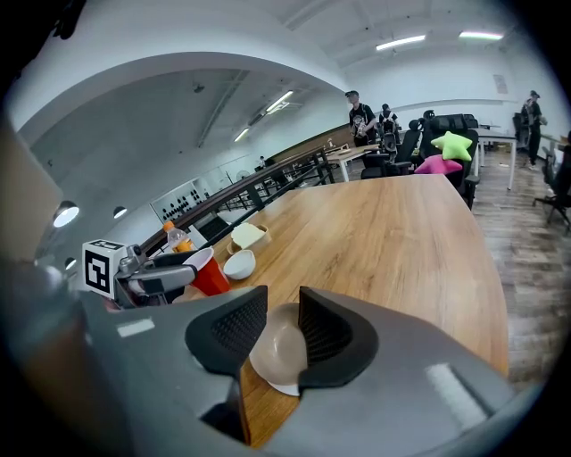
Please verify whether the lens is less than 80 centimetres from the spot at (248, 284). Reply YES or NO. YES
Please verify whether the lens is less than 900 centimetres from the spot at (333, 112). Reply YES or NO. YES
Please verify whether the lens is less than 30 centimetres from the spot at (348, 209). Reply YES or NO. NO
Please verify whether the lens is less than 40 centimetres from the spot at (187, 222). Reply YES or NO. NO
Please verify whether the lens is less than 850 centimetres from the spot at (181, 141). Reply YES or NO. YES
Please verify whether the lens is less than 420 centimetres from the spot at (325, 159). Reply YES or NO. YES
